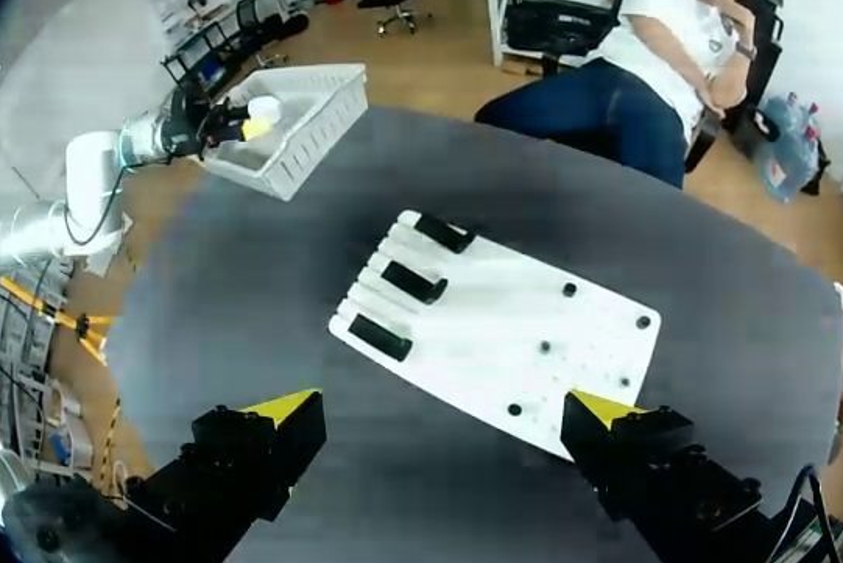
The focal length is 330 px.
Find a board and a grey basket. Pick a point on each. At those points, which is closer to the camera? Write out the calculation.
Board: at (504, 332), depth ≈ 29.5 cm
Grey basket: at (309, 113), depth ≈ 37.4 cm
Comparison: 29.5 < 37.4
Closer to the camera: board
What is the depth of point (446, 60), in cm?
180.4
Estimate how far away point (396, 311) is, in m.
0.32
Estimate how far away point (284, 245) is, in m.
0.38
